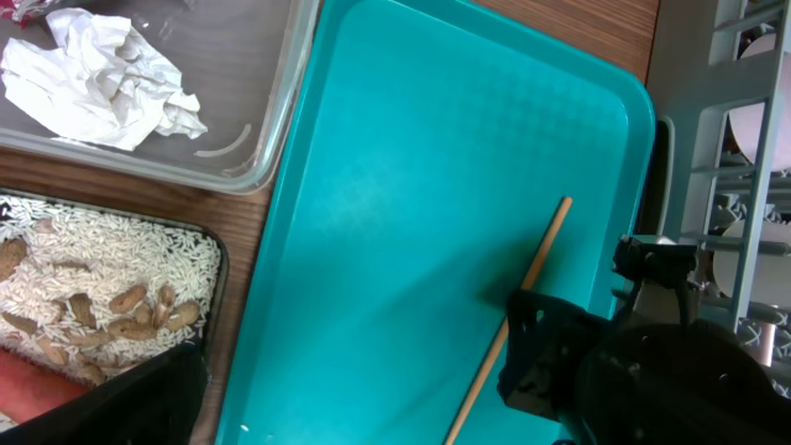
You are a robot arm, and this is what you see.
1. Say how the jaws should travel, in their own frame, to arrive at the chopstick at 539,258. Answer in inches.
The gripper should go 4.8 inches right, 4.1 inches down and 8.8 inches forward.
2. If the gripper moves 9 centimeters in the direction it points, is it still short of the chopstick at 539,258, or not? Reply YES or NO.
YES
